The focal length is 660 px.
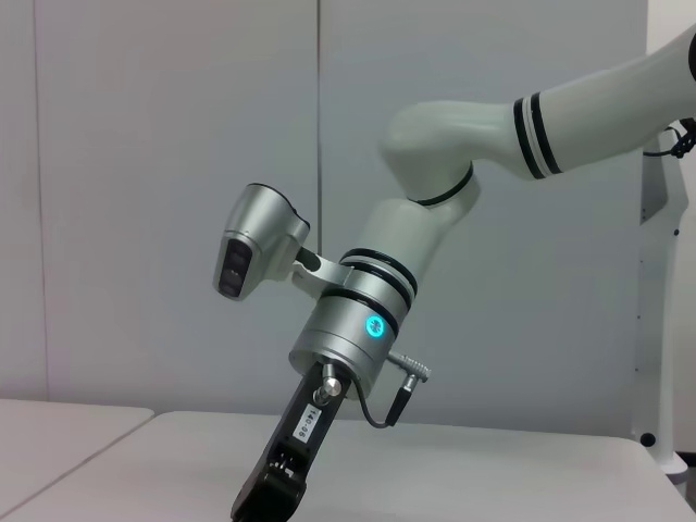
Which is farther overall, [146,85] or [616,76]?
[146,85]

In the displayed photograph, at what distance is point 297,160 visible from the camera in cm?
81.9

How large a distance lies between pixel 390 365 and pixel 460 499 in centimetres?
25.5

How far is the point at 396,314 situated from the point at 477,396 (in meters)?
0.369

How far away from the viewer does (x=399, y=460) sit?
2.243 ft

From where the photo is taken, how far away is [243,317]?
85.5cm

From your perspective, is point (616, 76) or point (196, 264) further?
point (196, 264)

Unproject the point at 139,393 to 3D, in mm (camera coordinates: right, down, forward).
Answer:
(-268, 171, 888)

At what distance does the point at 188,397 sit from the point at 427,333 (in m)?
0.327

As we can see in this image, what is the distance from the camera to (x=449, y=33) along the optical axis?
77.0 cm

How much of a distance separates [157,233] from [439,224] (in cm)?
46.0

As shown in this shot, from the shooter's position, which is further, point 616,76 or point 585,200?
point 585,200

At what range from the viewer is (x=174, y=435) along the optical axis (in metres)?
0.762

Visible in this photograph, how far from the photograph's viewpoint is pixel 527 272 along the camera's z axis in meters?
0.784

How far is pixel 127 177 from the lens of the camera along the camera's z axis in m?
0.862

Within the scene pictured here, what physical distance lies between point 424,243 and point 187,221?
431 mm

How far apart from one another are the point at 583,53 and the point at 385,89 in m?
0.224

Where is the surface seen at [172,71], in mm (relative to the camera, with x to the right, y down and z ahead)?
(-211, -243, 836)

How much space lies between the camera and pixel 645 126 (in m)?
0.446

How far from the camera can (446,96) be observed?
779 mm

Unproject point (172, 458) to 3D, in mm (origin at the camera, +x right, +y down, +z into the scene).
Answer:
(-175, 201, 693)
